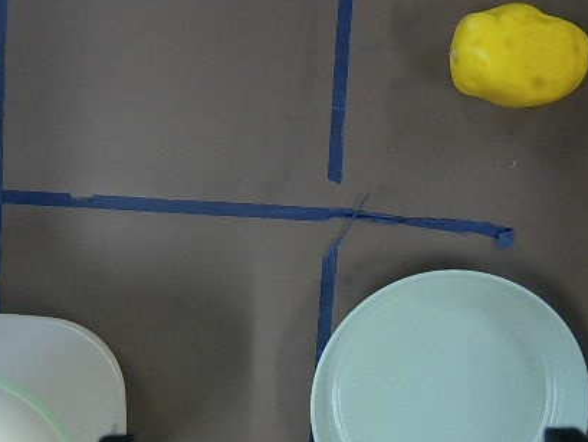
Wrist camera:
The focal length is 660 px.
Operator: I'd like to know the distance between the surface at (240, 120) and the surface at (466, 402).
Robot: roughly 0.260 meters
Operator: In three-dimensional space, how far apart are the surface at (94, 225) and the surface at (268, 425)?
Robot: Approximately 0.194 meters.
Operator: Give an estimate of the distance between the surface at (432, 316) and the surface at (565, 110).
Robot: About 0.174 meters.
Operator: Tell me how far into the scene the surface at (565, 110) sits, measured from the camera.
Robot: That's 0.468 meters.
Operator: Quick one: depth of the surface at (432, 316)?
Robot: 0.476 meters.
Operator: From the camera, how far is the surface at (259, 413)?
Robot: It's about 0.496 meters away.
